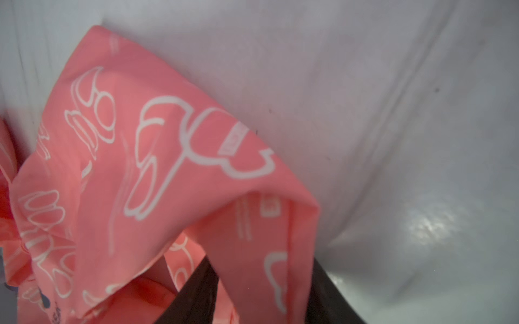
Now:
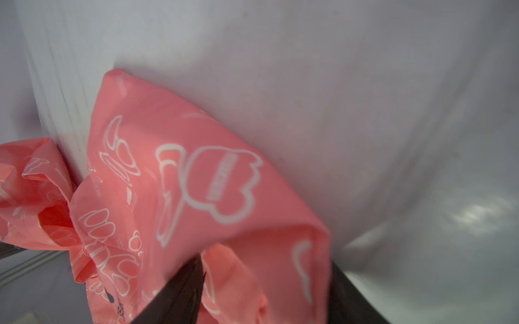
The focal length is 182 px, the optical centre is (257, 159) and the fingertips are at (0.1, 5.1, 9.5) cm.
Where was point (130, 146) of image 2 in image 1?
[116, 99]
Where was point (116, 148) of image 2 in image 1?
[95, 103]
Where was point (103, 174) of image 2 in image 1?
[60, 143]
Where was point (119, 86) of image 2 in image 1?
[103, 38]
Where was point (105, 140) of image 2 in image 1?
[77, 95]
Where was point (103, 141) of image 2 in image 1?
[74, 97]
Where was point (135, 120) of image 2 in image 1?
[121, 70]
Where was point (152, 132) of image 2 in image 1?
[144, 82]
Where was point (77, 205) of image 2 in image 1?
[20, 183]
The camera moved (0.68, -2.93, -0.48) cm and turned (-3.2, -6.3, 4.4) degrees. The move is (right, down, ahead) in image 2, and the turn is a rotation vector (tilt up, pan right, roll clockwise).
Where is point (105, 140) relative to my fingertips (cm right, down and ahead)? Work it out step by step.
In image 1: (77, 95)
Lens distortion: small, but non-square pixels can throw off triangulation
Estimated depth ~ 13.7 cm
Right of the camera = (x - centre x) * depth / focal length = (105 - 257) * 13.7 / 182 = -11.4 cm
Down from the camera = (y - centre y) * depth / focal length = (140 - 159) * 13.7 / 182 = -1.4 cm
From the fingertips = (right, down, depth) - fingertips = (-11.4, -1.4, 13.7) - (0.1, 5.1, 9.5) = (-11.5, -6.5, 4.2) cm
If I closed now, would that point be between the fingertips? no
